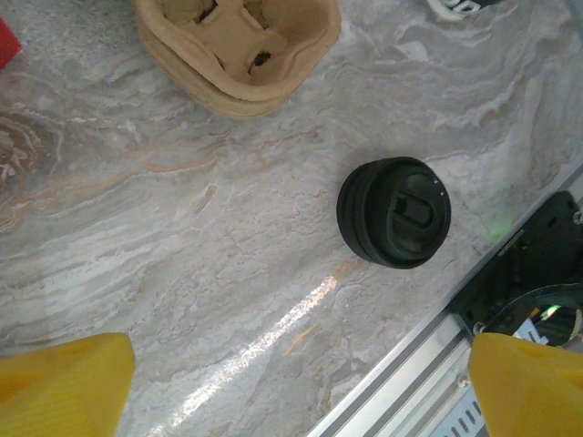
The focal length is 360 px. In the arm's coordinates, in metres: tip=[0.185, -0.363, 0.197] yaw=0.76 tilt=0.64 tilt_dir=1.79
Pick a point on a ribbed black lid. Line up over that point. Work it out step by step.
Ribbed black lid: at (393, 212)
Going straight down, the gripper lands at: (213, 287)
Error right in the picture ≈ 0.124 m
Error up in the picture ≈ 0.055 m
Picture right, in the arm's axes = (cos(yaw), sin(yaw)) = (cos(0.76), sin(0.76)) = (0.725, 0.689)
Picture up, in the arm's axes = (-sin(yaw), cos(yaw)) = (-0.689, 0.725)
Move = error right · picture right + error up · picture up = 0.124 · (0.725, 0.689) + 0.055 · (-0.689, 0.725) = (0.052, 0.125) m
Target = tip + move = (0.185, -0.363) + (0.052, 0.125) = (0.237, -0.238) m
Length of the move = √(0.052² + 0.125²) = 0.135 m
Already lined up (within 0.02 m)? 0.135 ≥ 0.02, so no
